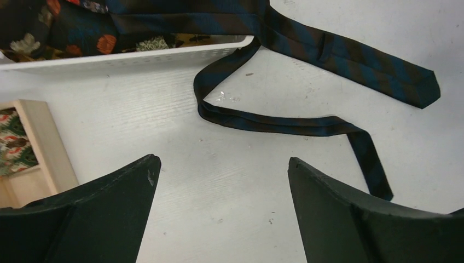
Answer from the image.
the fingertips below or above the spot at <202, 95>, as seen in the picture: below
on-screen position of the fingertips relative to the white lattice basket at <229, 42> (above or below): below
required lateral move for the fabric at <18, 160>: left
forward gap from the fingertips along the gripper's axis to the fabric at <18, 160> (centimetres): 5.8
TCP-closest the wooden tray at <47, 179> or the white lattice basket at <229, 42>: white lattice basket
